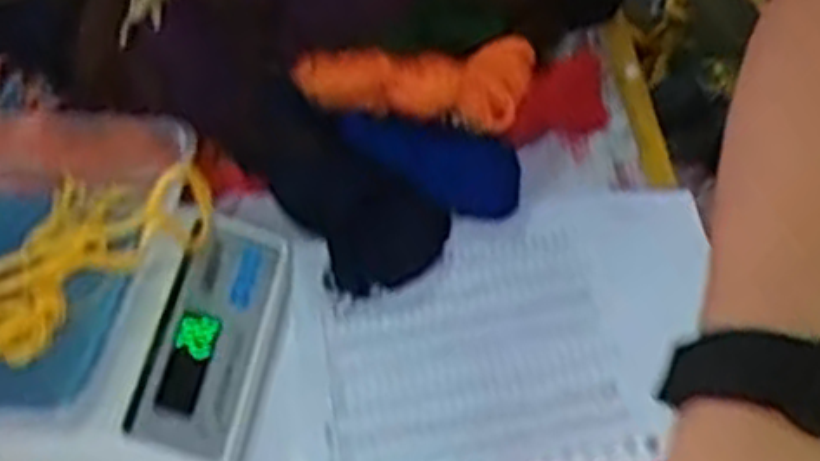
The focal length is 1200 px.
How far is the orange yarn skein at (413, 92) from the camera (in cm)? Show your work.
Edges: (293, 80), (537, 61)
Physical size ~ 18.0 cm
Size in the image = sqrt((537 - 293)**2 + (80 - 61)**2) = 245 px
Depth = focal length * physical size / size in the image = 1200 * 18.0 / 245 = 88.2 cm
